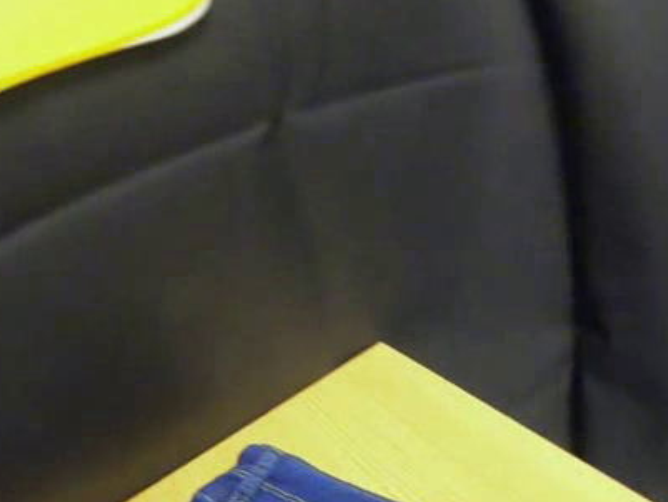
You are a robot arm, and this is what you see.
the depth at the surface at (547, 384)? Use a full sentence.
From the viewpoint of this photo, the surface at (547, 384) is 20.8 inches away.
For the log: distance between the surface at (85, 209) and the surface at (367, 245)? Use a full sentence.
The actual distance between the surface at (85, 209) and the surface at (367, 245) is close to 7.1 inches.
What distance is the surface at (227, 294) from the camera at? Use a full sentence.
The surface at (227, 294) lies at roughly 11.8 inches from the camera.
Compute the norm of the vector from the surface at (398, 259) to the surface at (548, 140). Use a full sentence.
Measured in 3D, the distance from the surface at (398, 259) to the surface at (548, 140) is 7.5 inches.
